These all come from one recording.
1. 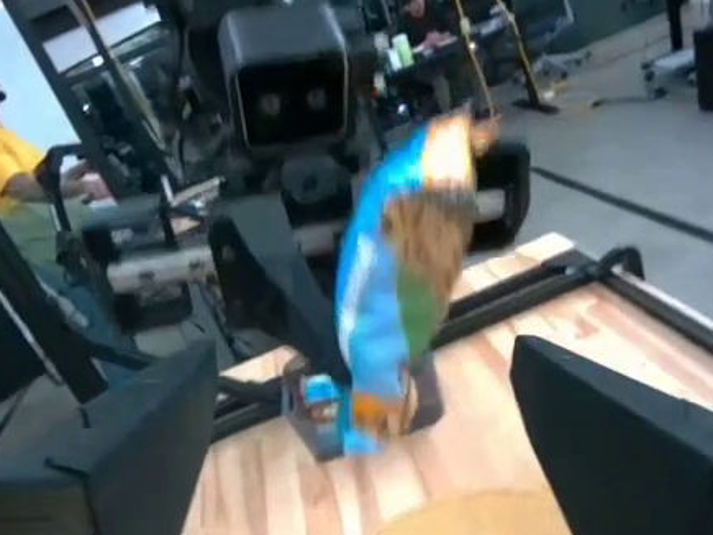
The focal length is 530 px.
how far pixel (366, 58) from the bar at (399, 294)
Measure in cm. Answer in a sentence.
The distance of pixel (366, 58) from the bar at (399, 294) is about 11.2 centimetres.
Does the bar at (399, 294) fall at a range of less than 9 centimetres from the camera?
Nope.
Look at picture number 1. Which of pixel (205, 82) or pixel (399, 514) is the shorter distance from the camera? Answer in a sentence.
Of pixel (205, 82) and pixel (399, 514), nearest the camera position is pixel (205, 82).
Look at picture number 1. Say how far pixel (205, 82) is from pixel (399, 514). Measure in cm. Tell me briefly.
The straight-line distance between pixel (205, 82) and pixel (399, 514) is 47.9 centimetres.
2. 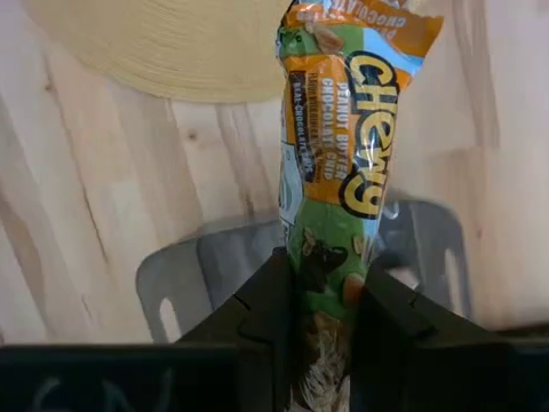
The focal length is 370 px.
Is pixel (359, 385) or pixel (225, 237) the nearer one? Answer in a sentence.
Between pixel (359, 385) and pixel (225, 237), the one that comes first in depth is pixel (359, 385).
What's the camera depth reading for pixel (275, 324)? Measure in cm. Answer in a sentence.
From the viewpoint of this photo, pixel (275, 324) is 6.4 centimetres away.
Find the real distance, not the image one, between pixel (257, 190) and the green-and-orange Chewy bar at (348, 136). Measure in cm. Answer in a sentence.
The real-world distance between pixel (257, 190) and the green-and-orange Chewy bar at (348, 136) is approximately 21.9 centimetres.
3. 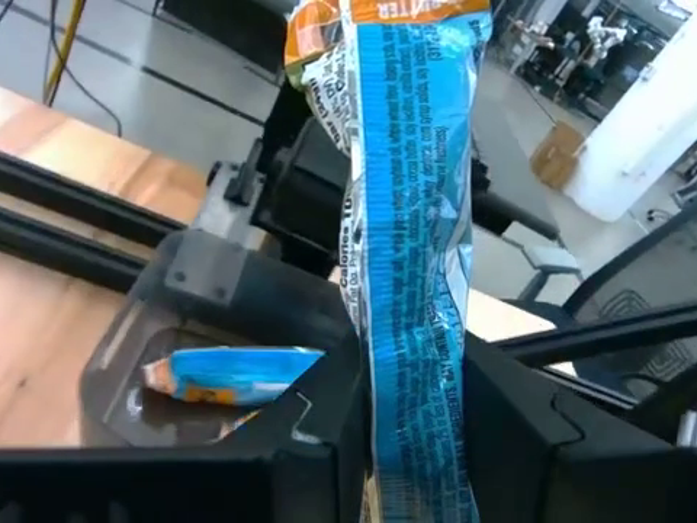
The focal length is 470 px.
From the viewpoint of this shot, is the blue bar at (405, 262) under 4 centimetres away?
Nope.
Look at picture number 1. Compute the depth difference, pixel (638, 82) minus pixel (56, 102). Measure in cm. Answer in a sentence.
Along the optical axis, pixel (638, 82) is offset behind pixel (56, 102) by 224.5 centimetres.
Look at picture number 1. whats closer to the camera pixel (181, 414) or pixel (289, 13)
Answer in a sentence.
Comparing pixel (181, 414) with pixel (289, 13), the nearer to the camera is pixel (181, 414).
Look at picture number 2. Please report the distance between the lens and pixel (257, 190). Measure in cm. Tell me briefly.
Pixel (257, 190) lies at roughly 29.1 centimetres from the camera.
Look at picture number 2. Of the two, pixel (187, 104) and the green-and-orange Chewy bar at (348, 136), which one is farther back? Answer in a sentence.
Between pixel (187, 104) and the green-and-orange Chewy bar at (348, 136), the one lying at greater depth is pixel (187, 104).
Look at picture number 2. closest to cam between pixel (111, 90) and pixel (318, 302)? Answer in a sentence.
In the comparison between pixel (111, 90) and pixel (318, 302), the closer to the camera is pixel (318, 302).
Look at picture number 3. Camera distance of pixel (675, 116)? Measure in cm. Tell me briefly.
Pixel (675, 116) is at a depth of 337.4 centimetres.
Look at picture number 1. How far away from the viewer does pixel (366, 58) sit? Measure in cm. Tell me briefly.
In camera coordinates, pixel (366, 58) has a depth of 20.5 centimetres.
